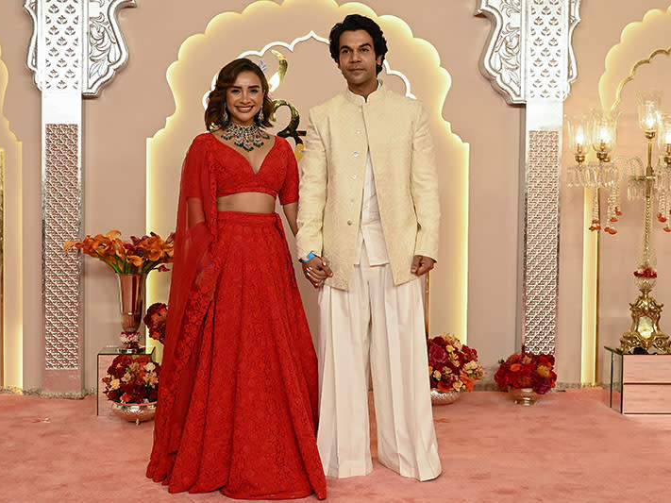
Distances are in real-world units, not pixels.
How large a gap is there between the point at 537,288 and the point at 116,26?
3.04 metres

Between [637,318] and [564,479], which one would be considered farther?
[637,318]

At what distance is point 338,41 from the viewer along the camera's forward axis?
9.20 feet

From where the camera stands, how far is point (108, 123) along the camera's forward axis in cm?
427

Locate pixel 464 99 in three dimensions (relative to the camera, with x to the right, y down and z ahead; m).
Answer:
(0.82, -0.97, 4.42)

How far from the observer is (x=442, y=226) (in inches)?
175

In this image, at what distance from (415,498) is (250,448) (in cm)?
65

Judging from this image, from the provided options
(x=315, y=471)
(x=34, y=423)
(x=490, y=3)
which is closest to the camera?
(x=315, y=471)

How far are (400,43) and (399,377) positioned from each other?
7.90 feet

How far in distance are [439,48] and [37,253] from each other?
9.20 ft

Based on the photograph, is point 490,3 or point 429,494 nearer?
point 429,494

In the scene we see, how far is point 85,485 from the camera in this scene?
2748 mm

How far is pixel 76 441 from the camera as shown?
11.0ft

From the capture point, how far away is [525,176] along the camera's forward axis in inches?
171

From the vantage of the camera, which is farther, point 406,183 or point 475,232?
point 475,232

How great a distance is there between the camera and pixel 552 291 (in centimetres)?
435

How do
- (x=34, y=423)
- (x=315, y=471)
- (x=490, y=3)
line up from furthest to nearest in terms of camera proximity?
(x=490, y=3) > (x=34, y=423) > (x=315, y=471)

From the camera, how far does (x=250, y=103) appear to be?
9.35ft

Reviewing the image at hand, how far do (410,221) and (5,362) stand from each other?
288 centimetres

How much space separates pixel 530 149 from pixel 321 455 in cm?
246

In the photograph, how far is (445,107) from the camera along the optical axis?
4.42 metres

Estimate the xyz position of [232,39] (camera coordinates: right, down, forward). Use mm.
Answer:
(-637, -1316, 4316)

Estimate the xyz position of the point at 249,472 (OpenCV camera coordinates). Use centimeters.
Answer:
(-32, 83, 262)
